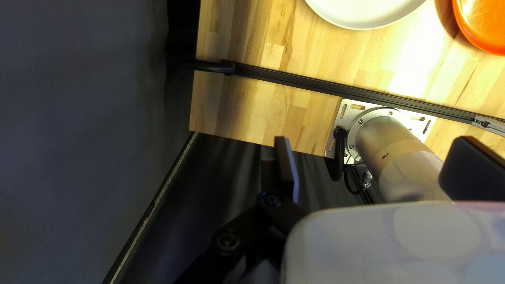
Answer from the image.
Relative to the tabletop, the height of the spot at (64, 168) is 8.5 inches.
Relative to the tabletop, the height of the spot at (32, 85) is 9.6 inches.
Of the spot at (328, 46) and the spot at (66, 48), the spot at (66, 48) is higher.
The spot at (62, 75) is 7.9 inches above the tabletop.
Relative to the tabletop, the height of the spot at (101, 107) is 4.9 inches.
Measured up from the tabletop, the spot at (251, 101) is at 0.0 inches.
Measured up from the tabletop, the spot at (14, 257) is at 12.1 inches.
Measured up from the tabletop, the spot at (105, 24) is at 4.2 inches.
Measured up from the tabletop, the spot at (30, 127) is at 10.1 inches.
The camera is 20.8 inches above the tabletop.
